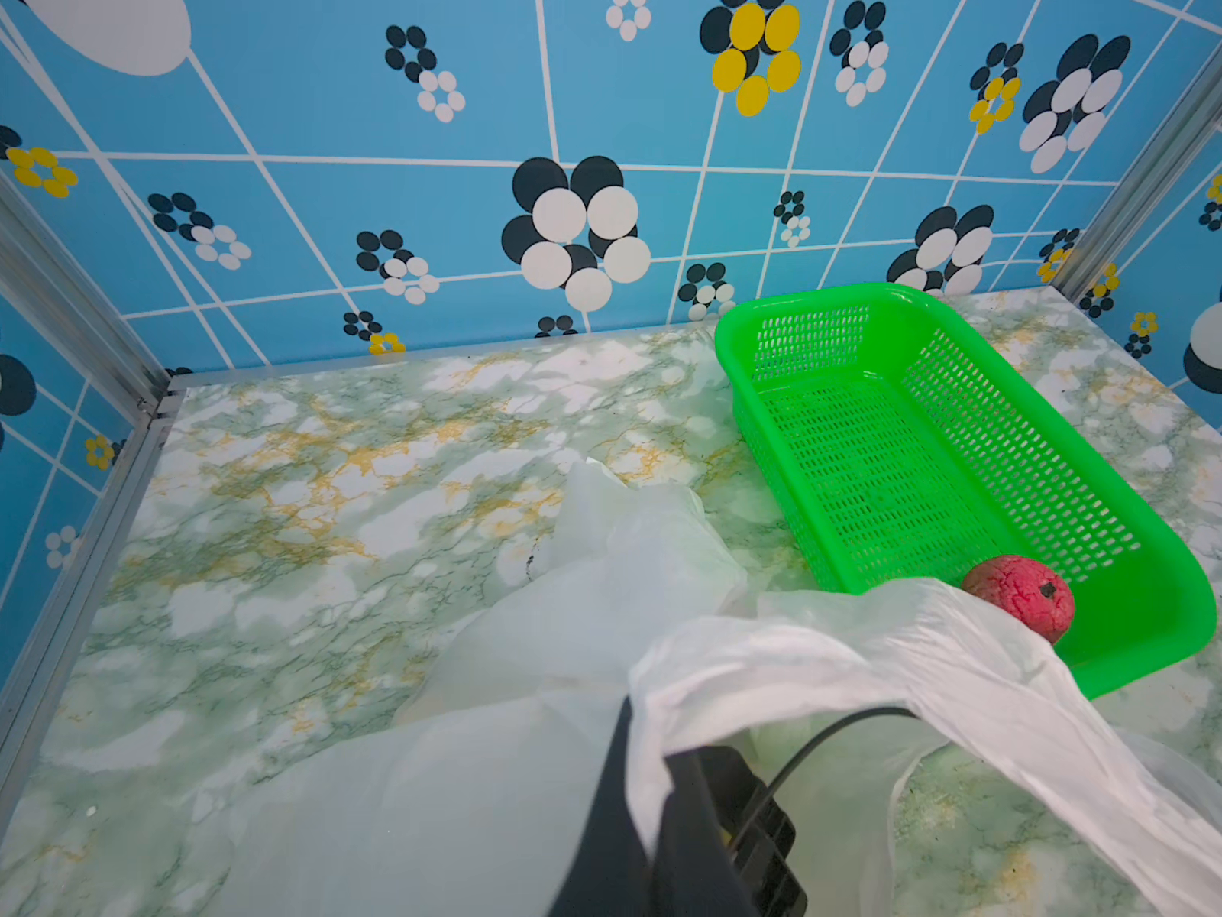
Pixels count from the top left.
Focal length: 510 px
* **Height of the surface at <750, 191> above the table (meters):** 0.14
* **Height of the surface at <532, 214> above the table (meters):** 0.13
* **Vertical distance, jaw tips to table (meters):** 0.30
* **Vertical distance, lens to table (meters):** 0.40
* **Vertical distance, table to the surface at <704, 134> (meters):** 0.19
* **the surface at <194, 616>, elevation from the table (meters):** 0.00
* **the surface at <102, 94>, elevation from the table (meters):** 0.23
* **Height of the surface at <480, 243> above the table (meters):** 0.10
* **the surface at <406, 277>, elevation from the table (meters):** 0.07
